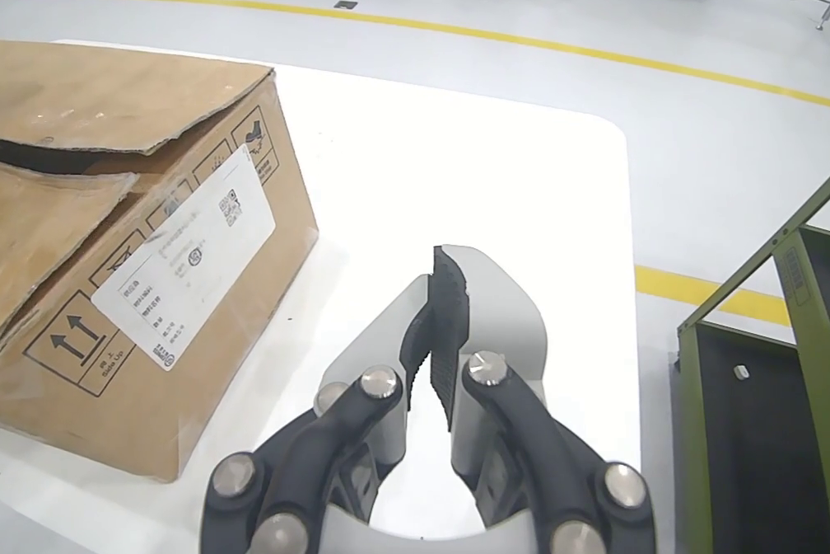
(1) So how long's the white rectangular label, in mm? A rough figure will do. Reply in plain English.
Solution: The estimated length of the white rectangular label is 128 mm.
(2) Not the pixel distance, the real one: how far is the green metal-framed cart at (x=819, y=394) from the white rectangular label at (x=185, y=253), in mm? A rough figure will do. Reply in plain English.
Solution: distance from the green metal-framed cart to the white rectangular label is roughly 734 mm
